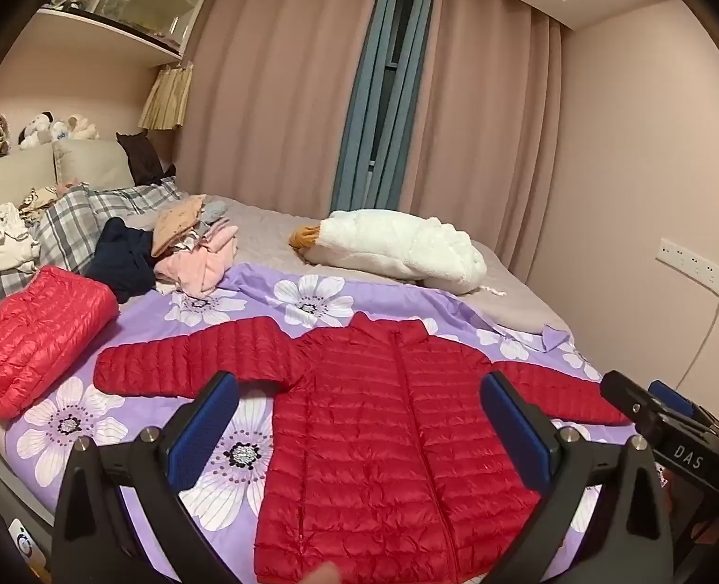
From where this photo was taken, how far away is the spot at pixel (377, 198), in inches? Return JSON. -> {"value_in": 59.3}
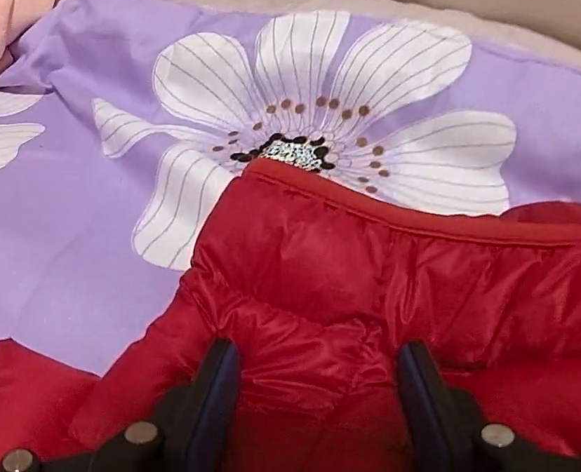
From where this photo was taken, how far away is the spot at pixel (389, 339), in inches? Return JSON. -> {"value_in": 5.1}
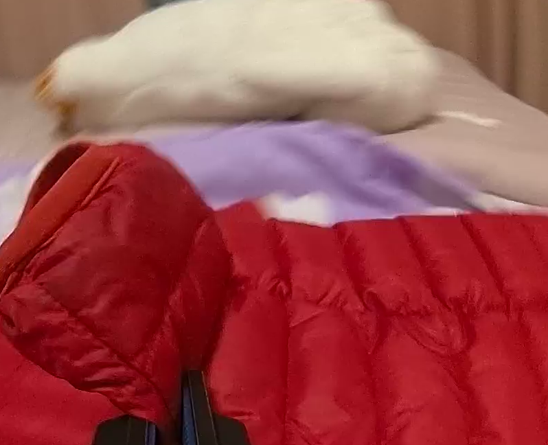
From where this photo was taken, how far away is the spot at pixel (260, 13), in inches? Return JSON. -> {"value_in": 21.8}
